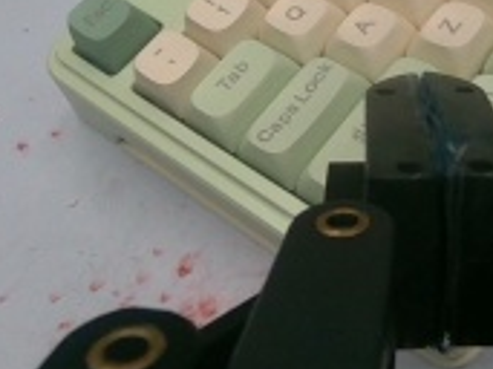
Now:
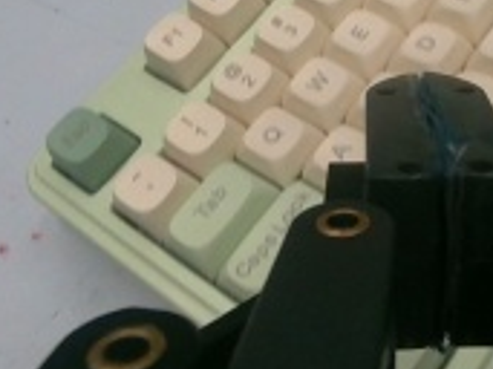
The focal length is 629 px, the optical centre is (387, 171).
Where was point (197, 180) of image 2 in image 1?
[218, 56]
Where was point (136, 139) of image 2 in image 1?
[158, 24]
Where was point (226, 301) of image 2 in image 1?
[247, 169]
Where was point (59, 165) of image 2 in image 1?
[79, 50]
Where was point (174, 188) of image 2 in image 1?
[196, 63]
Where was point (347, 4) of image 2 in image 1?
out of view
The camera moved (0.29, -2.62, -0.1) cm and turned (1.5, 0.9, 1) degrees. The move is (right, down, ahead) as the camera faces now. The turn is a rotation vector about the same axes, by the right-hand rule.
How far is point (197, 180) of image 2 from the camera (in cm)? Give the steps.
Match in image 1: (218, 56)
Lens distortion: small
Corrected for the turn = (218, 56) rotated by (-1.5, -0.9, -1) degrees = (206, 76)
Parallax in y = 76 - 180 = -104 px
Pixels from centre = 76 - 171 = -95 px
Depth = (focal length * move down - pixels from centre * move ahead) / parallax = (629 * (-2.62) - (-95) * (-0.1)) / (-104) = (-1647.98 - 9.5) / (-104) = -1657.48 / (-104) = 15.9 cm
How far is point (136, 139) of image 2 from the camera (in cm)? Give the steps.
Match in image 1: (158, 24)
Lens distortion: small
Corrected for the turn = (158, 24) rotated by (-1.5, -0.9, -1) degrees = (146, 45)
Parallax in y = 45 - 139 = -94 px
Pixels from centre = 45 - 171 = -126 px
Depth = (focal length * move down - pixels from centre * move ahead) / parallax = (629 * (-2.62) - (-126) * (-0.1)) / (-94) = (-1647.98 - 12.6) / (-94) = -1660.58 / (-94) = 17.7 cm
